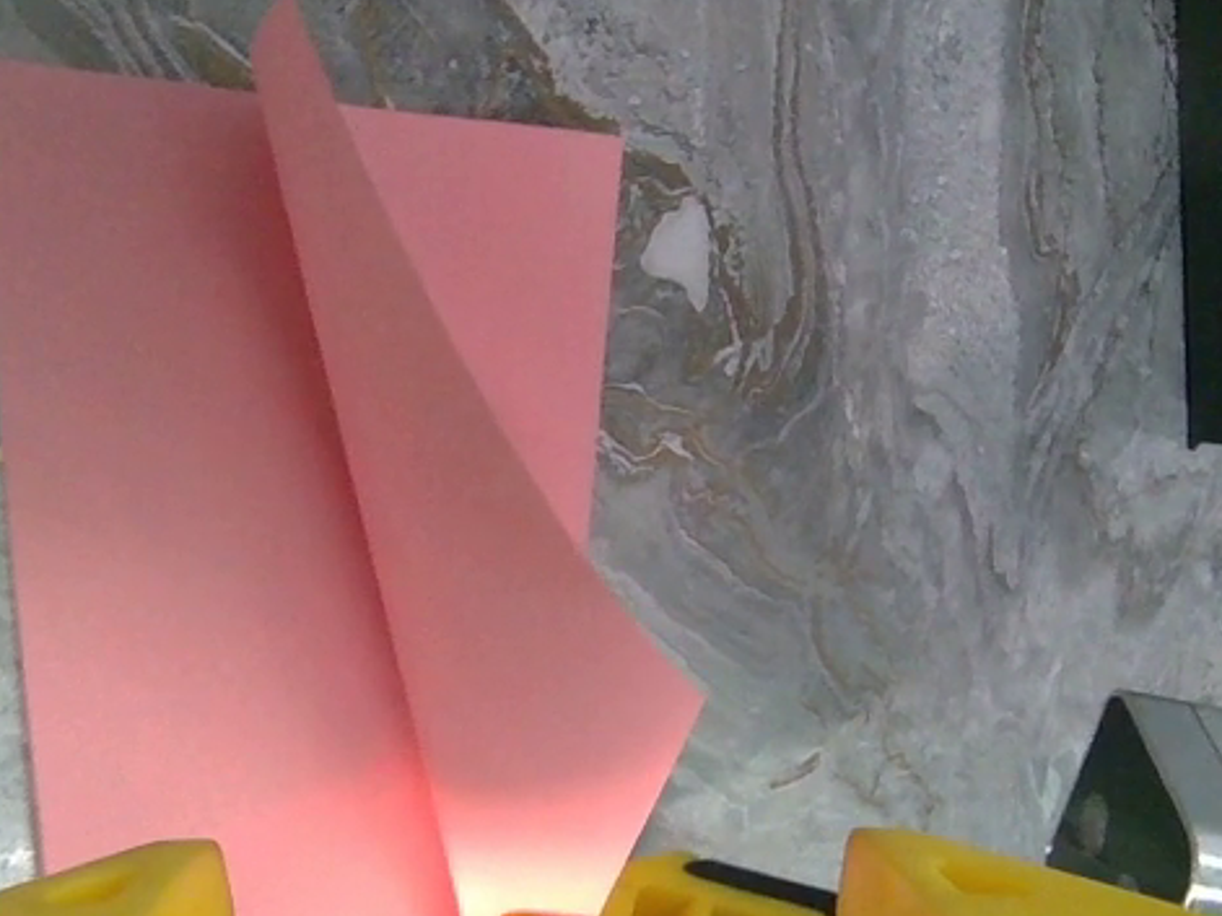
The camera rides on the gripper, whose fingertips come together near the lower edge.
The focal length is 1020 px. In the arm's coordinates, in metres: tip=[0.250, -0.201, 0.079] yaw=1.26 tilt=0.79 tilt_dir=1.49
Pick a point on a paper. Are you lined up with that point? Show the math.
Paper: pixel (330, 644)
Going straight down, the gripper lands at: (188, 665)
Error right in the image ≈ 0.022 m
Error up in the image ≈ -0.004 m
Image right, in the arm's axes = (cos(yaw), sin(yaw)) = (cos(1.26), sin(1.26)) = (0.306, 0.952)
Image up, in the arm's axes = (-sin(yaw), cos(yaw)) = (-0.952, 0.306)
Move = error right × image right + error up × image up = 0.022 × (0.306, 0.952) + (-0.004) × (-0.952, 0.306) = (0.011, 0.020) m
New position = tip + move = (0.250, -0.201) + (0.011, 0.020) = (0.261, -0.181) m
Length of the move = √(0.011² + 0.020²) = 0.023 m
Lined up (within 0.02 m)? 0.023 ≥ 0.02, so no
